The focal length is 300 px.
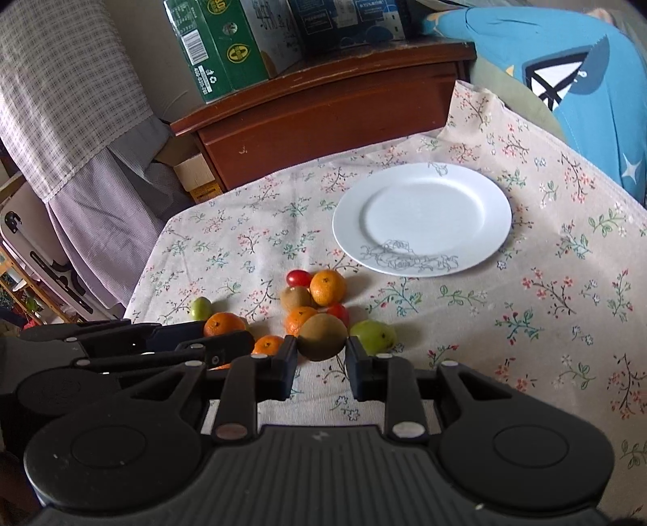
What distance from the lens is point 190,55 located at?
33.2 centimetres

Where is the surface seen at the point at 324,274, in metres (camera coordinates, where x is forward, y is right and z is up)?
(0.275, 0.005, -0.001)

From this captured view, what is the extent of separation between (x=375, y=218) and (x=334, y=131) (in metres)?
0.194

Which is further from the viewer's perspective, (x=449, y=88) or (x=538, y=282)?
(x=449, y=88)

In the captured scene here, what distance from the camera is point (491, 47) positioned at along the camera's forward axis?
0.261 metres

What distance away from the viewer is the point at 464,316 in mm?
228

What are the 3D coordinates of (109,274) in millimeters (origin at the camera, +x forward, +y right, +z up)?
(614, -519, -4)

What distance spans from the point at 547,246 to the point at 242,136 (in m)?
0.451

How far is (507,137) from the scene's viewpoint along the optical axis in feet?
0.987

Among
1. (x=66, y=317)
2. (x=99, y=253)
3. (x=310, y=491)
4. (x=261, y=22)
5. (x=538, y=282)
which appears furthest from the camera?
(x=66, y=317)

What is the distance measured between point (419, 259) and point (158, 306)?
32.8 cm

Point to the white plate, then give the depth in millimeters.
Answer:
(497, 211), 281 millimeters

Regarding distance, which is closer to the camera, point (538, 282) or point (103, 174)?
point (538, 282)

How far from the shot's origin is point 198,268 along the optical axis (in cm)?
39.3

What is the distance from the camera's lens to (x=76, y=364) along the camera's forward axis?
10.1cm

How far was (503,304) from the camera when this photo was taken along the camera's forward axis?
222mm

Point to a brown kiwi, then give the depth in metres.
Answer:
(322, 337), 0.139 metres

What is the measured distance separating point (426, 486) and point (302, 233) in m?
0.346

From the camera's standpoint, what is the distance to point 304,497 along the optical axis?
4.0cm
